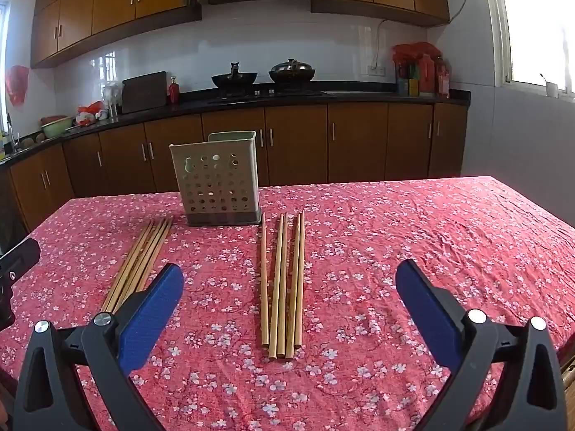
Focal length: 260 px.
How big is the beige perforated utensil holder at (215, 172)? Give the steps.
Physical size ~ 15.2 cm
Edge pixels: (212, 133), (218, 225)
Apparent size = sqrt((218 - 212)**2 + (225 - 133)**2) = 92 px
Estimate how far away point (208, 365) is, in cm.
18.1
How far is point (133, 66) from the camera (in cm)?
165.4
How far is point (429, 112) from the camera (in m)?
1.522
